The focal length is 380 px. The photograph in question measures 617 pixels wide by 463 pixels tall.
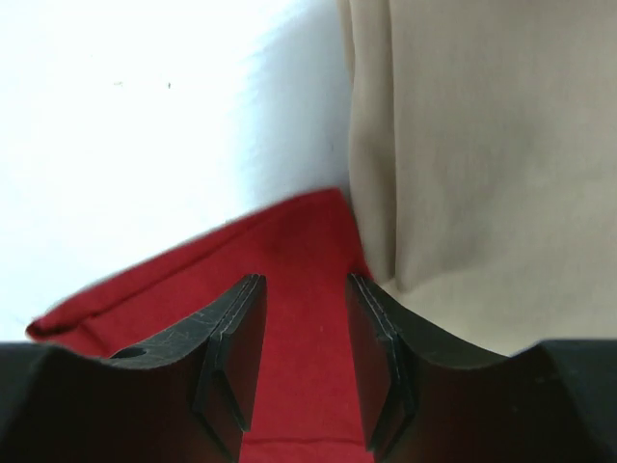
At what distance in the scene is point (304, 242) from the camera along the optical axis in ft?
0.522

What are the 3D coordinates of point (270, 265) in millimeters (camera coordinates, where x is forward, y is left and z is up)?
(167, 16, -16)

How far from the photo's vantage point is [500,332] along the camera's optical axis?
0.466 feet

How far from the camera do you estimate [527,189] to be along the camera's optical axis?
110 millimetres

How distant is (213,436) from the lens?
75mm

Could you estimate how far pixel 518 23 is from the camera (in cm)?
8.8

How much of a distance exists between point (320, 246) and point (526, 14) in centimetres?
10.2

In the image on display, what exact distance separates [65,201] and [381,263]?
0.129 m

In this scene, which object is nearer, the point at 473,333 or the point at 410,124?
the point at 410,124

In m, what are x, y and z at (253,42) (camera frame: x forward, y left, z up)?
(0.120, 0.017, 0.060)

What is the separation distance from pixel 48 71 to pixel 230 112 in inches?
2.47

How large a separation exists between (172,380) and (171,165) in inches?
4.22

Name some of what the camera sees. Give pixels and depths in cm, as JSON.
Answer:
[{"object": "tan shirt", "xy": [482, 145], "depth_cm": 10.4}]

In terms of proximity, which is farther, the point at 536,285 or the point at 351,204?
the point at 351,204

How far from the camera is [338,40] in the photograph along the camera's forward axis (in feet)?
0.389

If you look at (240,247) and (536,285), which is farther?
(240,247)

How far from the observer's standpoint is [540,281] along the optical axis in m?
0.125

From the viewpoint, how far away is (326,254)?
0.528 ft
